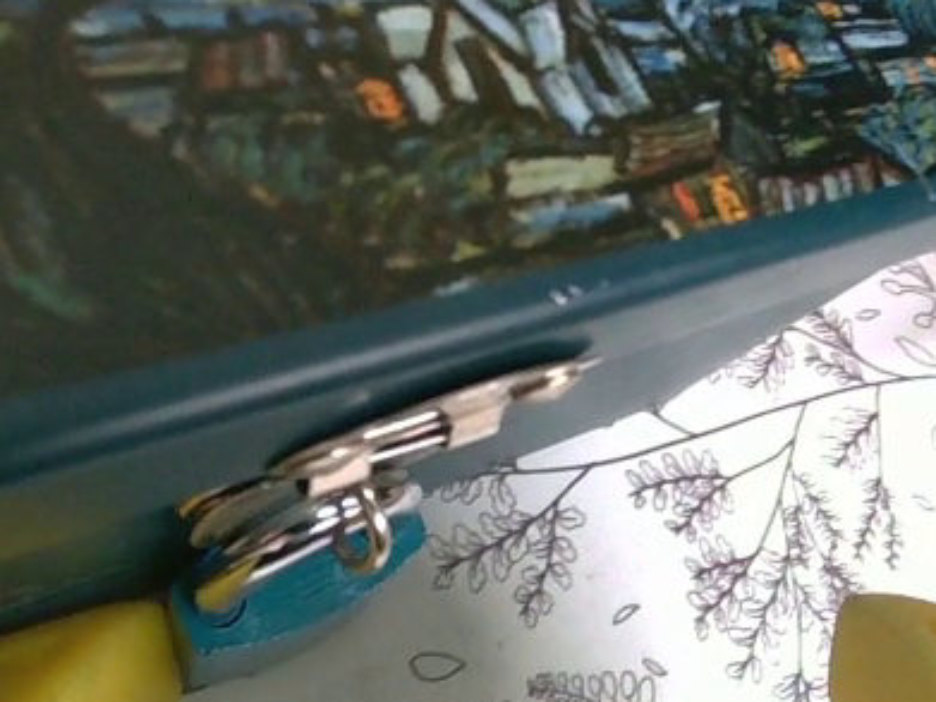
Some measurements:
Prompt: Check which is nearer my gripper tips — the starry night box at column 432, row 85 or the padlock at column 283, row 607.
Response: padlock

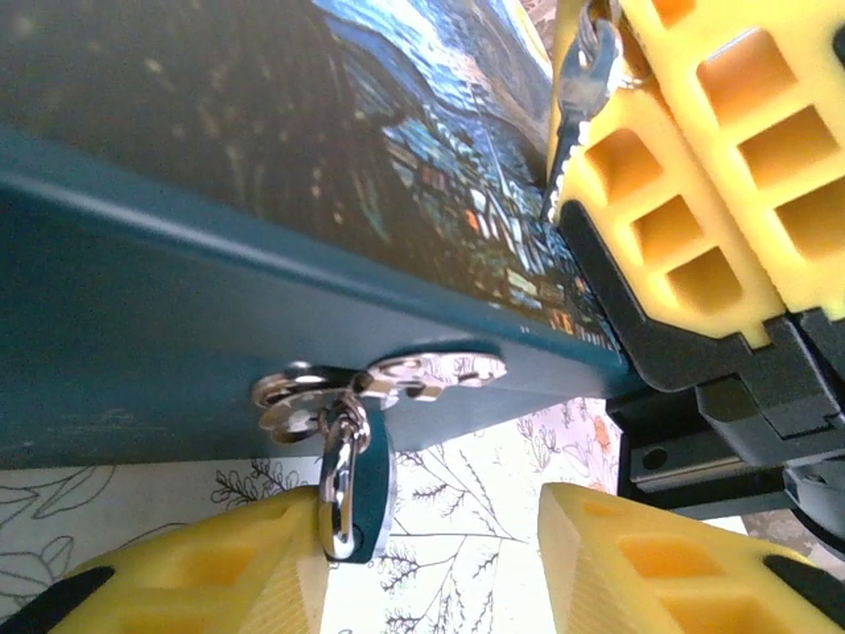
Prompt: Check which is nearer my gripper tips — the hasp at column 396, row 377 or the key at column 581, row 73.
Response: hasp

